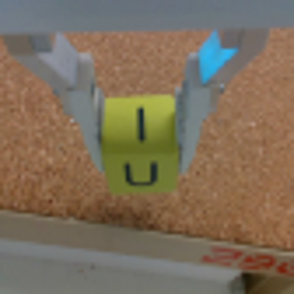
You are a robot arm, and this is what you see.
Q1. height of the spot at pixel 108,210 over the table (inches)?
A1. 0.0 in

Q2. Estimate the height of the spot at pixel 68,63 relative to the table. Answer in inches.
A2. 4.6 in

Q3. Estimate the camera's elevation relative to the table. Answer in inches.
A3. 8.3 in

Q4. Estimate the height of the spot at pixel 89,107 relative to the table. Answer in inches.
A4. 3.8 in

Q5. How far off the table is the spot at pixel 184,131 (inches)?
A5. 3.5 in

